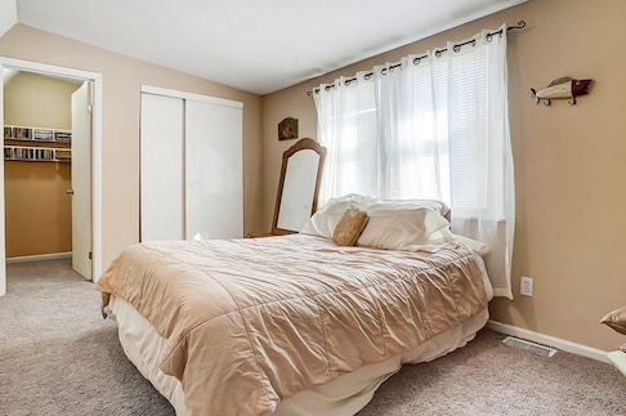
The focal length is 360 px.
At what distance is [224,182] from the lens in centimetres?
471

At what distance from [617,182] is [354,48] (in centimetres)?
229

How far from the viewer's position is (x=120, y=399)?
176 cm

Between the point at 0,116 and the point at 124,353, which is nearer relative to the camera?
the point at 124,353

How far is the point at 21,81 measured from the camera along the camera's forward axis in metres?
4.98

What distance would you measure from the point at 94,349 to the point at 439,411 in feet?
6.65

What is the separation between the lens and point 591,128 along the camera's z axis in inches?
84.8

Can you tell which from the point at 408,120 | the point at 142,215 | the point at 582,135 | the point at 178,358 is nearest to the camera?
the point at 178,358

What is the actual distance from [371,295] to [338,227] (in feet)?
3.77

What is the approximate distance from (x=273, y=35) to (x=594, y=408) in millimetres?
3335

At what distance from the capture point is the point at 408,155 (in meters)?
3.09

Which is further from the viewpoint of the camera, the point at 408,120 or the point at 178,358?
the point at 408,120

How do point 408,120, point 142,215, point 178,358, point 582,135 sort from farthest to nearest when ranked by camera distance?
point 142,215
point 408,120
point 582,135
point 178,358

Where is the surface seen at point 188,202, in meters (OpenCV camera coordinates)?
(-1.49, -0.07, 4.40)

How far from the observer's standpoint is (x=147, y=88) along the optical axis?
13.3ft

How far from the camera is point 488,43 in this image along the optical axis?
253 cm

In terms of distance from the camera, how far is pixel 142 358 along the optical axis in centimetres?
190

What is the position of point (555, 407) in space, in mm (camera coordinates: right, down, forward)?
(1122, 918, 1683)

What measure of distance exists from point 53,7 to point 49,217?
10.8 ft

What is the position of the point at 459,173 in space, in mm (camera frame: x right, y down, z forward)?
(1115, -268, 2730)

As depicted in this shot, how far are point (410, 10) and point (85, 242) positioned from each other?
3.97m

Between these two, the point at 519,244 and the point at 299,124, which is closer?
the point at 519,244

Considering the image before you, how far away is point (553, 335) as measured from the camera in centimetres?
236
